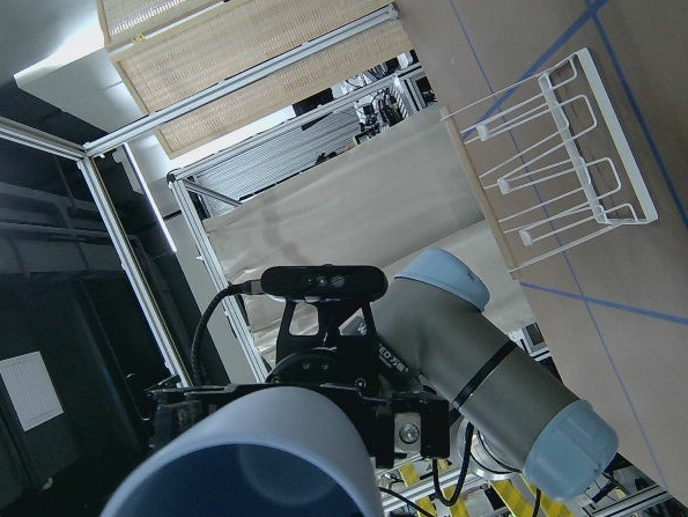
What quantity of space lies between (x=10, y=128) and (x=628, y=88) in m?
1.14

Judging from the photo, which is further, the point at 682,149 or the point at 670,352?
the point at 670,352

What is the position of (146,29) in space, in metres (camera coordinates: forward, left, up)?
(1.635, 0.613, 0.710)

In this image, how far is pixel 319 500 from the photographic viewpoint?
21.8 cm

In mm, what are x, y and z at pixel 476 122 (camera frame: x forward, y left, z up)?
(1157, -288, 296)

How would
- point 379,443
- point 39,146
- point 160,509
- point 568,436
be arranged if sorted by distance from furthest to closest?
point 39,146
point 568,436
point 379,443
point 160,509

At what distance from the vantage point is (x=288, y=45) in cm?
169.0

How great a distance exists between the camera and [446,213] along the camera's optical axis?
1.74 m

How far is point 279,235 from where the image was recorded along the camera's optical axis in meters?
1.79

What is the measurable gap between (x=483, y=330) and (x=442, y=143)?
135.4cm

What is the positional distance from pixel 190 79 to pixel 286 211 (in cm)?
51.9

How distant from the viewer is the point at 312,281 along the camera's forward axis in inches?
14.80

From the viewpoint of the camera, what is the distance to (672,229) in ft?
2.06

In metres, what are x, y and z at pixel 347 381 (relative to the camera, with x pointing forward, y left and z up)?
(0.354, -0.002, -0.081)

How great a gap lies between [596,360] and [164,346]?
38.12 inches

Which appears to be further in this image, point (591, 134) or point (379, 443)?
point (591, 134)

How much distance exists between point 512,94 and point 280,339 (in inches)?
27.55

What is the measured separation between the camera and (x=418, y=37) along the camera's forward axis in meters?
1.30

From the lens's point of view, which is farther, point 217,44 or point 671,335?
point 217,44

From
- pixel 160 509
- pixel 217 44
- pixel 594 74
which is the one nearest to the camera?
pixel 160 509

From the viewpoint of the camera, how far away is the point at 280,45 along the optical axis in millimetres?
1687

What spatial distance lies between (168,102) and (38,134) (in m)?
0.58

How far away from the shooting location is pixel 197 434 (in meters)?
0.15
